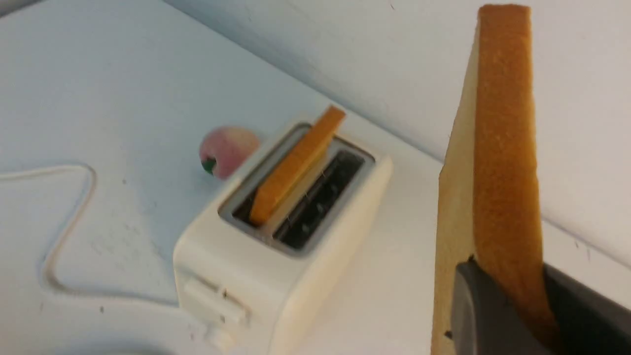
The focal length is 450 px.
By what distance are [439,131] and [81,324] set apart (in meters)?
0.531

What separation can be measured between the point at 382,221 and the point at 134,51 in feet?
1.686

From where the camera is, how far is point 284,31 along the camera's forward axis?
757 mm

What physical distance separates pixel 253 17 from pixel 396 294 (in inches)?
20.95

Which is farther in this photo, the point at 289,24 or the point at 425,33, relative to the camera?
the point at 289,24

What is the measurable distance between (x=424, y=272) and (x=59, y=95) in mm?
593

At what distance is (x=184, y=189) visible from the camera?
0.603 metres

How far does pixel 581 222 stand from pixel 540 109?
0.609 ft

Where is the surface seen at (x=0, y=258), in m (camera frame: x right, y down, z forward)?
(-0.369, 0.083, 0.510)

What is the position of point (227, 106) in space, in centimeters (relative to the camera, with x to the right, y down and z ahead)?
(-15.6, -12.6, 71.5)

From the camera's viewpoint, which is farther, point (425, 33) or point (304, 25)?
point (304, 25)

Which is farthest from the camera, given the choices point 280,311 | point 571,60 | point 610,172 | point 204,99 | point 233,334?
point 204,99

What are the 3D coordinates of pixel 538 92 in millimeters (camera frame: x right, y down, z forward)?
(260, -114, 549)

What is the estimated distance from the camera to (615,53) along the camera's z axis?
0.467 meters

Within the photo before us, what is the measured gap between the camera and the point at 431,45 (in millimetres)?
597

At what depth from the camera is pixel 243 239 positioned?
1.242ft

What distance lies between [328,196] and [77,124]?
1.429 feet

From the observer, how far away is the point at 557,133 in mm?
567

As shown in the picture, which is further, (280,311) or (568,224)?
(568,224)

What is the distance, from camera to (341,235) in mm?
397

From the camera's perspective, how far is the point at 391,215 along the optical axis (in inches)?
24.53

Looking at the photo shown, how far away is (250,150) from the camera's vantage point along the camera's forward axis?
22.80 inches

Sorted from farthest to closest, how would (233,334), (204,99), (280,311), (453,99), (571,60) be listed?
(204,99) → (453,99) → (571,60) → (233,334) → (280,311)
